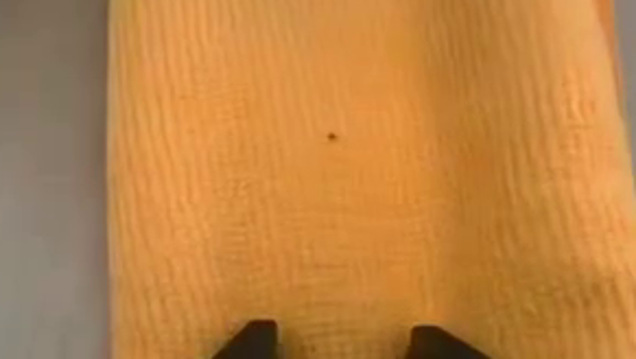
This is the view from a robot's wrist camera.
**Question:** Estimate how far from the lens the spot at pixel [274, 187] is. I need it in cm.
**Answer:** 11.7 cm

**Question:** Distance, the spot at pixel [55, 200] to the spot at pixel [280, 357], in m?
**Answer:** 0.046 m

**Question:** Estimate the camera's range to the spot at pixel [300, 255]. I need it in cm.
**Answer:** 11.3 cm

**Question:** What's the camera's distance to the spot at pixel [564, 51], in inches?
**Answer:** 4.8 in

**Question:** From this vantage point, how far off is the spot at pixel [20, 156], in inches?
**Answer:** 4.6 in

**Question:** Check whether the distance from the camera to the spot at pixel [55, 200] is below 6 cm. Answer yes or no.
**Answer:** no

